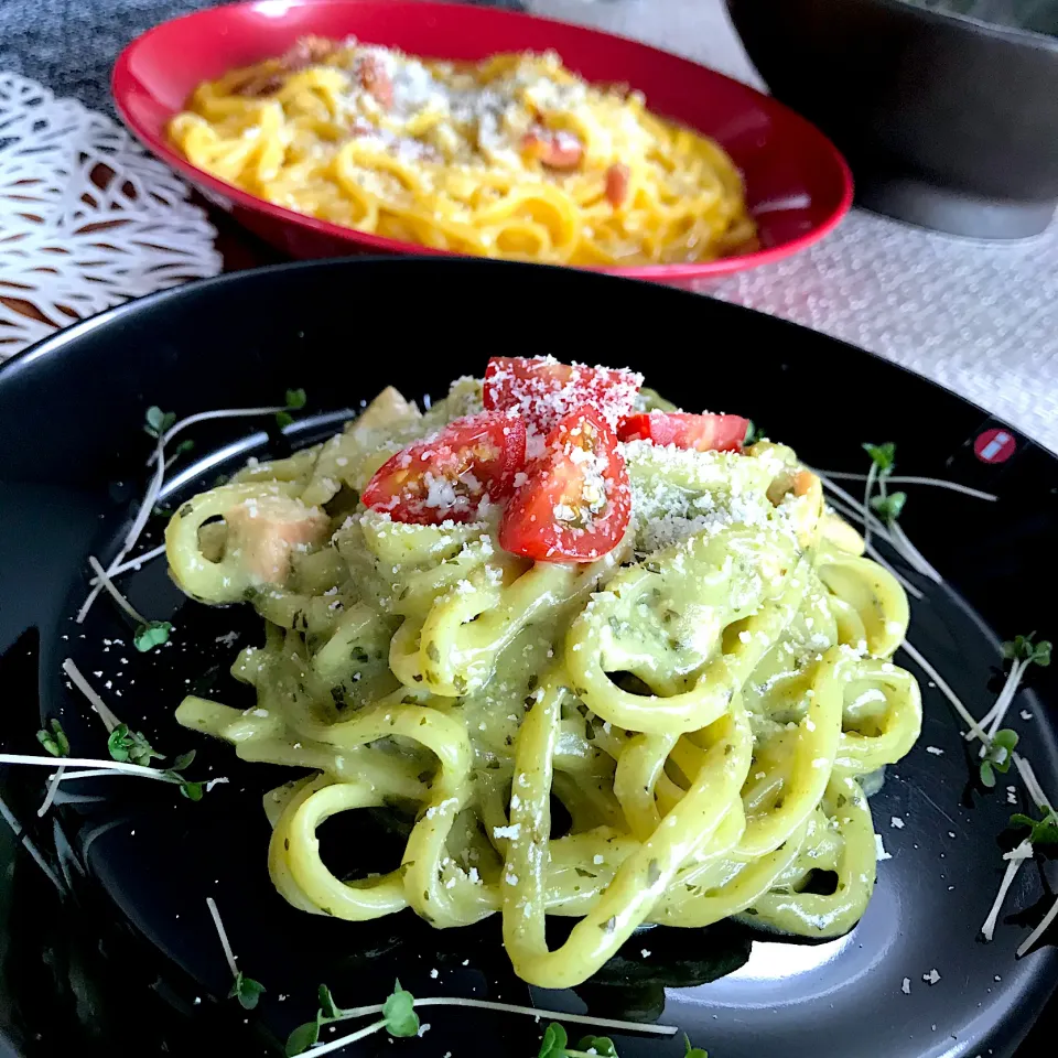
### Farther one, the diced chicken piece at 271,535 or the microgreen sprout at 238,978?
diced chicken piece

### Please tell me how long the sliced cherry tomato at 451,471 is. I need it in cm. Round it. Number only.
3

### What depth does the camera see the sliced cherry tomato at 451,471 at in cm? Round it. Number only.
26

### I need the actual distance from the diced chicken piece at 271,535 to the sliced cherry tomato at 451,471, not the on-screen one. I need it in cm. Round it. Number only.
4

